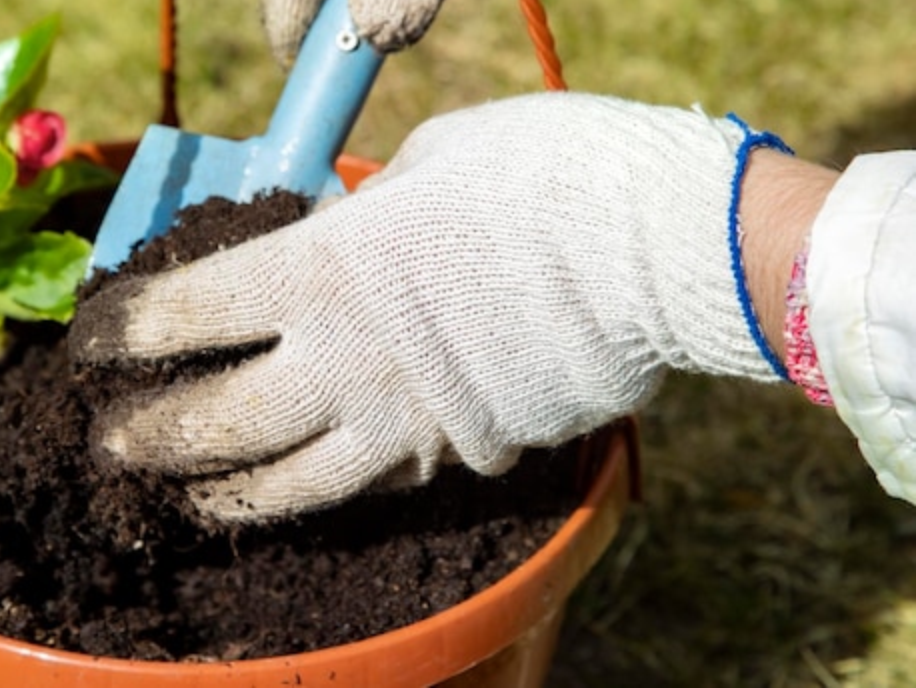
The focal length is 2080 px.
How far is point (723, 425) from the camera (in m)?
0.860
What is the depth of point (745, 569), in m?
0.794
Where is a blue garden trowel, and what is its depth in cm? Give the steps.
Pixel: (255, 157)
Edge pixels: (91, 257), (379, 53)
Apparent span = √((379 - 91)² + (257 - 53)²) = 353 px
Physical span ≈ 10.9 cm
Depth = focal length × physical span / apparent span = 2080 × 10.9 / 353 = 64.2 cm
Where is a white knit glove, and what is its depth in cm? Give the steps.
Pixel: (445, 305)
Edge pixels: (109, 437), (727, 203)
Apparent span = √((727 - 109)² + (437 - 203)²) = 661 px
Physical span ≈ 17.6 cm
Depth = focal length × physical span / apparent span = 2080 × 17.6 / 661 = 55.4 cm
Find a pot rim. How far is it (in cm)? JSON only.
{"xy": [29, 659], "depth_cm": 55.0}
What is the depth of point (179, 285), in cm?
56.6
